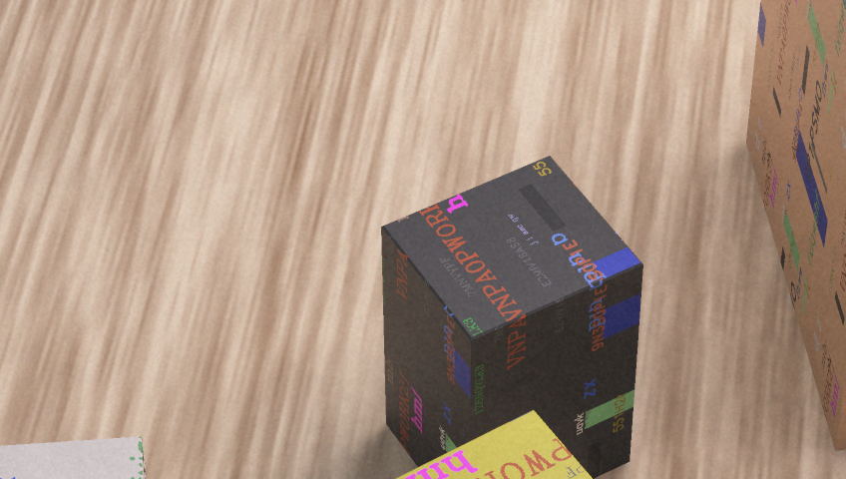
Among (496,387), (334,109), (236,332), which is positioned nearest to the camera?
(496,387)

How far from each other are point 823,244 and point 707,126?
0.518 ft

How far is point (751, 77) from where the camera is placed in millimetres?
1345

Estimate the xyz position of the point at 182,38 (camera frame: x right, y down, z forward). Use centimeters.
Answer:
(-11.1, -9.3, 136.5)

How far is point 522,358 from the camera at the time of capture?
1.10 m

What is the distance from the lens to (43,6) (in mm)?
1381

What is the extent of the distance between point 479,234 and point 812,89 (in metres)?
0.15

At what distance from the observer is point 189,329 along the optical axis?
1.24 metres

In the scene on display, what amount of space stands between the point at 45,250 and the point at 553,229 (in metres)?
0.26

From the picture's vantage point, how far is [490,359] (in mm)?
1095

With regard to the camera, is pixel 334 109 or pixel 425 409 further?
pixel 334 109

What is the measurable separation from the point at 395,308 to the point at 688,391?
14.7 centimetres

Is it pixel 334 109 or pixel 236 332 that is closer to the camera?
pixel 236 332

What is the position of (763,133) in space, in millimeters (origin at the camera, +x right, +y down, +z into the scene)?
(147, -46, 1274)

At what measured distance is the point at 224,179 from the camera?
1.30 meters

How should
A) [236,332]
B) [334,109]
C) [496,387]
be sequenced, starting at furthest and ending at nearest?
[334,109]
[236,332]
[496,387]

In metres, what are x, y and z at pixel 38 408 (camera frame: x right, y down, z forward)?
(-0.158, 0.069, 1.214)

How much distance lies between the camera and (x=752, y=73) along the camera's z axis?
4.419 feet

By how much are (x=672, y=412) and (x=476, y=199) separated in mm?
144

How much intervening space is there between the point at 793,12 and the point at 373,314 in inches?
8.56

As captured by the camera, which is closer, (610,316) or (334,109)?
(610,316)

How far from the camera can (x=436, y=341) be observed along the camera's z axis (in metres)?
1.11

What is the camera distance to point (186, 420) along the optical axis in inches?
47.59
